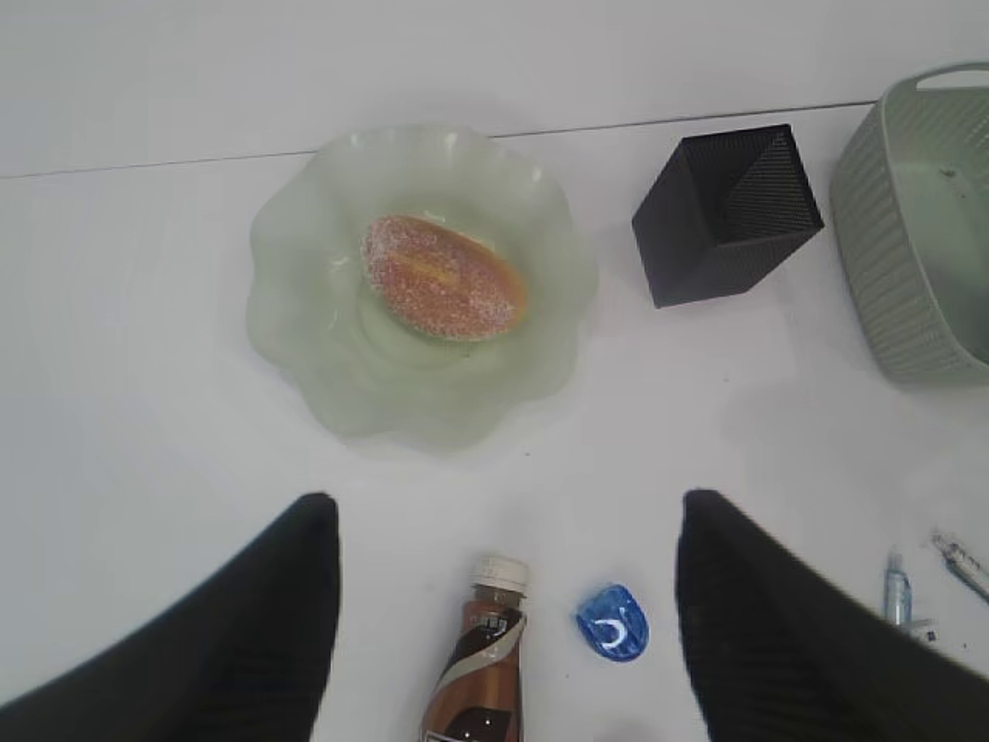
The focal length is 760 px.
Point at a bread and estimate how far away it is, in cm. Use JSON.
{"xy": [444, 277], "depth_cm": 46.5}
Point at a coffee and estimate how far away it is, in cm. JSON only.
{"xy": [484, 673], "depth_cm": 41.5}
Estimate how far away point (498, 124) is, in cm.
57.5
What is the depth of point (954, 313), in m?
0.565
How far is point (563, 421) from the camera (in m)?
0.512
